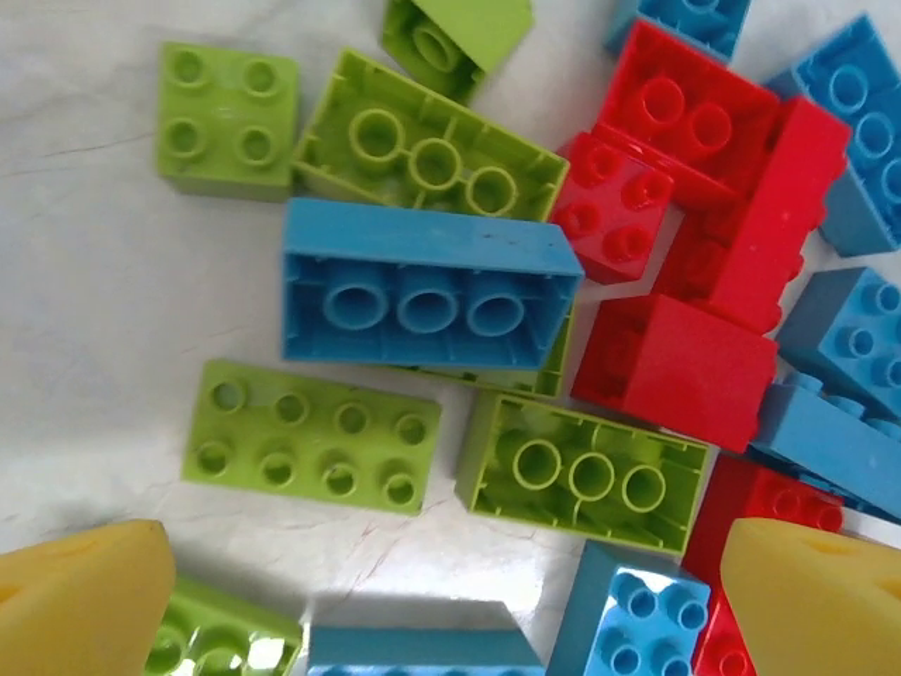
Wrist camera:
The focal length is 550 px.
Operator: Which way does the upturned lime brick seen at 584,472 slide in the picture if it's pulled away from the upturned blue brick seen at 430,289, right or left?
Robot: right
Operator: If the upturned lime brick seen at 584,472 had been mistakenly moved to exactly where the upturned blue brick seen at 430,289 is, which way would it need to go back in the image, left or right?
Robot: right
Operator: If you crop this photo from the top edge downward, is the upturned blue brick seen at 430,289 the last of the two to be cut away, compared with the upturned lime brick seen at 584,472?
Robot: no
